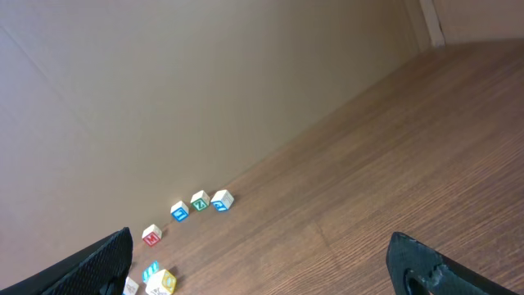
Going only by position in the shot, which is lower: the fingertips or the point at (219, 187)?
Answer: the fingertips
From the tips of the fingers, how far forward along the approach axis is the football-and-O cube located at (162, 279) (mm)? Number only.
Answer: 217
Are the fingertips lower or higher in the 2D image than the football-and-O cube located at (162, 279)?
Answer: higher
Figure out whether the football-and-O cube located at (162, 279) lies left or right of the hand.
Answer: left
